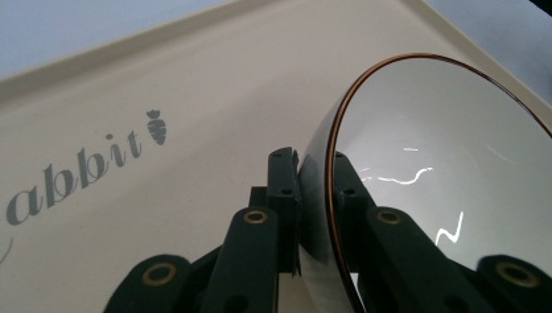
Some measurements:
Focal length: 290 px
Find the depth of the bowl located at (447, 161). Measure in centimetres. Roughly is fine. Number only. 12
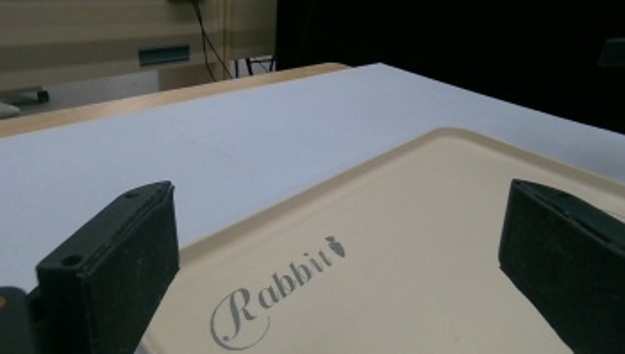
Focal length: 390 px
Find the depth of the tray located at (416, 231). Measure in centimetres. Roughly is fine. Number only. 27
